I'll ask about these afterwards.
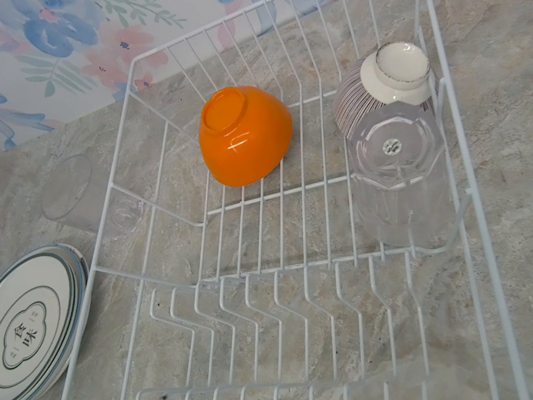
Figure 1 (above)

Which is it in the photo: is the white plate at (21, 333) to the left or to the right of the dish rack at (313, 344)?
Left
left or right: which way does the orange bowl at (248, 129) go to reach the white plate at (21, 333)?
Left
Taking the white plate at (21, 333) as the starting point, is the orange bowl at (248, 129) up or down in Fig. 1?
Up
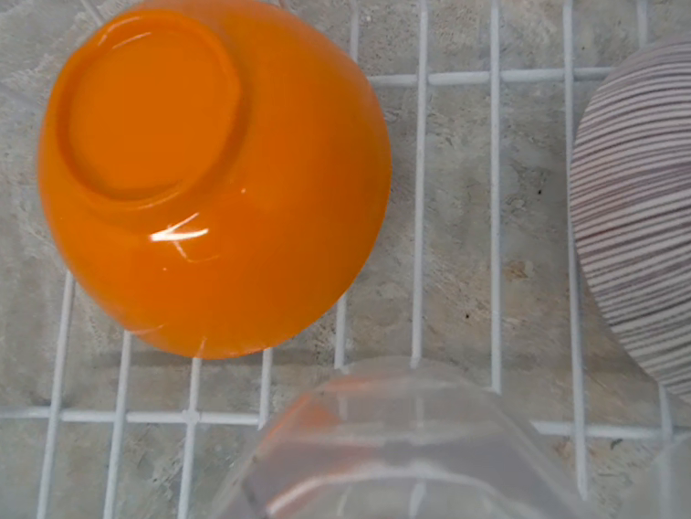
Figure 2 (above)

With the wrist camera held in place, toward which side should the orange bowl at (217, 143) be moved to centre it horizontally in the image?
Right
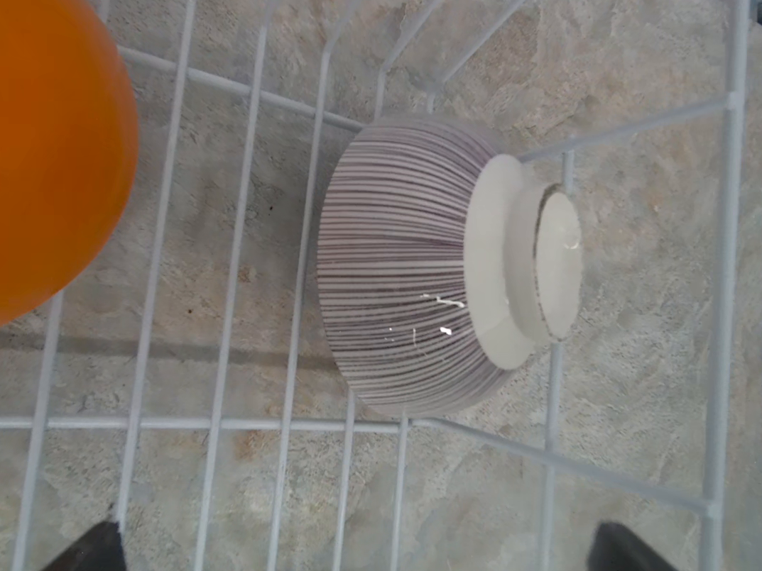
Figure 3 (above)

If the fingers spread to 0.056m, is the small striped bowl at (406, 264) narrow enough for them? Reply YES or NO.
NO
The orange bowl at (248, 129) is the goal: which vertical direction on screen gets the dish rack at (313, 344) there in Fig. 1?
Up
